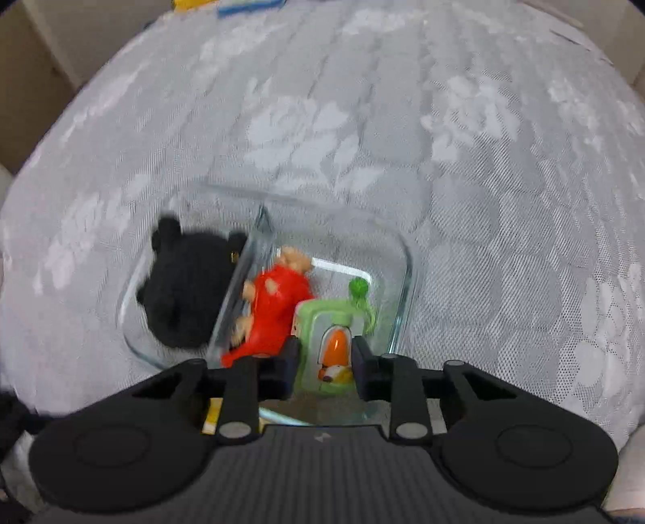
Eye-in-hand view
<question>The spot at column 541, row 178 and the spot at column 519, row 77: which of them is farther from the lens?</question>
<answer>The spot at column 519, row 77 sits farther back.</answer>
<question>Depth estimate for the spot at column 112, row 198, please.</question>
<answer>That's 0.281 m.</answer>
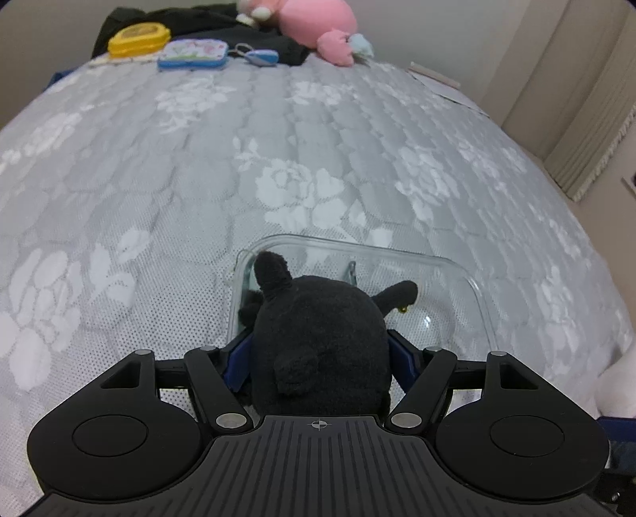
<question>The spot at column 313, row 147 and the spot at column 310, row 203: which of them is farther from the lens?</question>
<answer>The spot at column 313, row 147 sits farther back.</answer>
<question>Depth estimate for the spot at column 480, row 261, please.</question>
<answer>That's 0.338 m.</answer>
